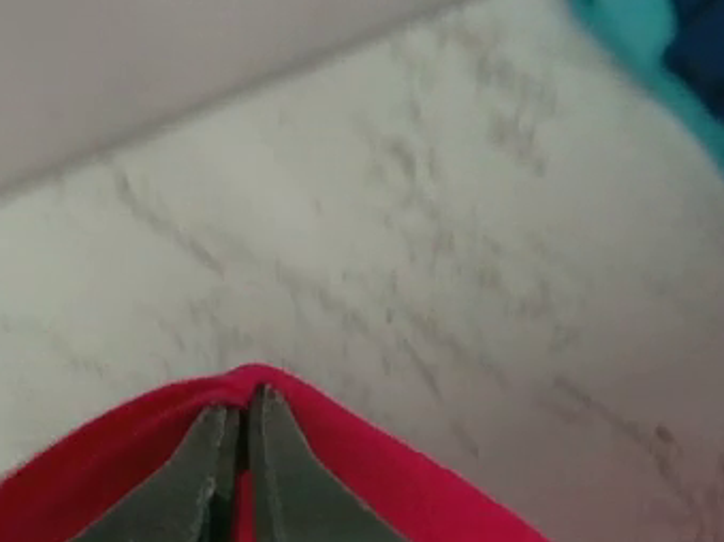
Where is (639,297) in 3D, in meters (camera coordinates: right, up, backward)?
(0.176, -0.018, -0.564)

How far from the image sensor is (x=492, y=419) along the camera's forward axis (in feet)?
1.67

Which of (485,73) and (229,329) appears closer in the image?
(229,329)

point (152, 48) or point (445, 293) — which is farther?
point (445, 293)

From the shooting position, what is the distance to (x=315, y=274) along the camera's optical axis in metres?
0.52

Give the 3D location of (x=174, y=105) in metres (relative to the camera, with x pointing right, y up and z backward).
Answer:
(-0.118, 0.104, -0.518)

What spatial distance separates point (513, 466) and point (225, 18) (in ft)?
1.01

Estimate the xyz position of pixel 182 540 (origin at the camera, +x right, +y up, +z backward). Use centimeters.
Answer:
(-1.7, -2.6, -7.9)

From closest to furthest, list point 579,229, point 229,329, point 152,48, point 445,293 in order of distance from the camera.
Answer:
point 152,48 < point 229,329 < point 445,293 < point 579,229

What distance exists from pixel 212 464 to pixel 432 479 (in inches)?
2.67

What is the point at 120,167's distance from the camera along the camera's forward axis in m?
0.51

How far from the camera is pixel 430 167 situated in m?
0.56

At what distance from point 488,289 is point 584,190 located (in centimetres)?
10.4

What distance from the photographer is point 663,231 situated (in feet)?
1.93

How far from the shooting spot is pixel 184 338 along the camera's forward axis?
483 mm

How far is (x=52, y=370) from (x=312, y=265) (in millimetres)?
168

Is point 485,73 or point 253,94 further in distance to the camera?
point 485,73

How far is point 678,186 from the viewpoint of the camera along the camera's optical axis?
0.60 m

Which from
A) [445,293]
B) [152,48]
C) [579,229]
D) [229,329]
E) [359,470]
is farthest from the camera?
[579,229]

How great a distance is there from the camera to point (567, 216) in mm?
575

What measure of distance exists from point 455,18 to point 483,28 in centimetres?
2.1

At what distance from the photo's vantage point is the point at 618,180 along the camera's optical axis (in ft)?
1.95

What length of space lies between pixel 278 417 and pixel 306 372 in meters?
0.37
